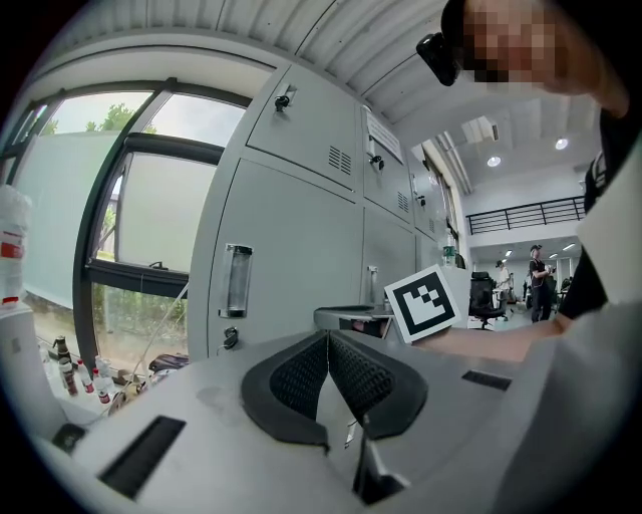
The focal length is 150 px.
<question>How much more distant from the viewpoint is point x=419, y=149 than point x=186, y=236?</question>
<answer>approximately 1350 mm</answer>
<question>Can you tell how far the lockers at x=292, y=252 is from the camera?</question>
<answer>approximately 253 mm</answer>
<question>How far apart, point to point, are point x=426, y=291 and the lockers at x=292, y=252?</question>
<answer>approximately 201 mm</answer>
